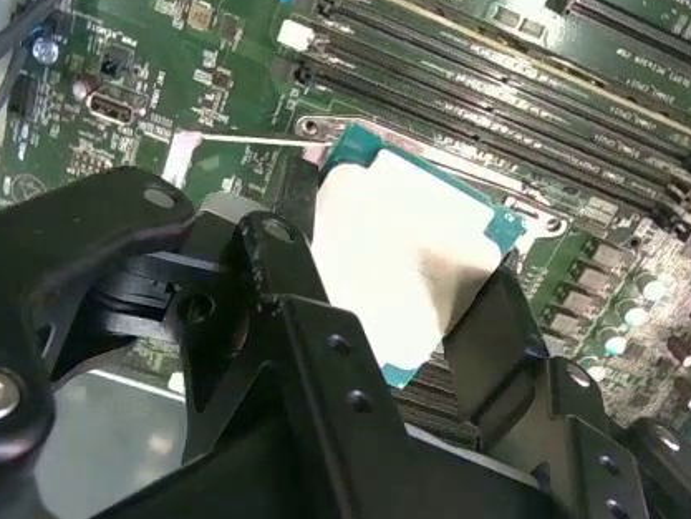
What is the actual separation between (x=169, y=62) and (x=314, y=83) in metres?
0.048

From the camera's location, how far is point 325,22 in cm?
20.4

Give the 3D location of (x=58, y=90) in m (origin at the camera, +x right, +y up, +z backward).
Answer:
(-0.096, 0.057, -0.220)

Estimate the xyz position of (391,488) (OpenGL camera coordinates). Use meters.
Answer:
(0.005, -0.024, -0.068)

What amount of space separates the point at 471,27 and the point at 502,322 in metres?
0.114

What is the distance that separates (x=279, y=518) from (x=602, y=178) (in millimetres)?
199

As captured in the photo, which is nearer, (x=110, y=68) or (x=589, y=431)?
(x=589, y=431)

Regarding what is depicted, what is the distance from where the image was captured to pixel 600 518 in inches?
3.19

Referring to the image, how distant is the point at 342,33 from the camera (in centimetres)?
20.8

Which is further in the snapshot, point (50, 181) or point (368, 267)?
point (50, 181)

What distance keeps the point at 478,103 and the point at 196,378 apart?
149 mm

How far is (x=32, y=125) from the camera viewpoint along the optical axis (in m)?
0.226

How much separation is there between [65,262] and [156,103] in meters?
0.153

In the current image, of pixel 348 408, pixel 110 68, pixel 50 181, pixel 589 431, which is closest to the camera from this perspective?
pixel 348 408

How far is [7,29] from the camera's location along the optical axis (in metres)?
0.181

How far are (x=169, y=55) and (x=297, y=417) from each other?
0.171 metres

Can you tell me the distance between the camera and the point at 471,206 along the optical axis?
139 millimetres

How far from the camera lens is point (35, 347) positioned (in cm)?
6.9

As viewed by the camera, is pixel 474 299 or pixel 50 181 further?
pixel 50 181

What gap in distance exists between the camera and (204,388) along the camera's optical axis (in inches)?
4.15

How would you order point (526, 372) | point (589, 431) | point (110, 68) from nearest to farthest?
point (589, 431), point (526, 372), point (110, 68)

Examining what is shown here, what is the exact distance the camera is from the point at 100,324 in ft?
0.330

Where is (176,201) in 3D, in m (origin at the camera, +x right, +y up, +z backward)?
(-0.027, 0.009, -0.106)
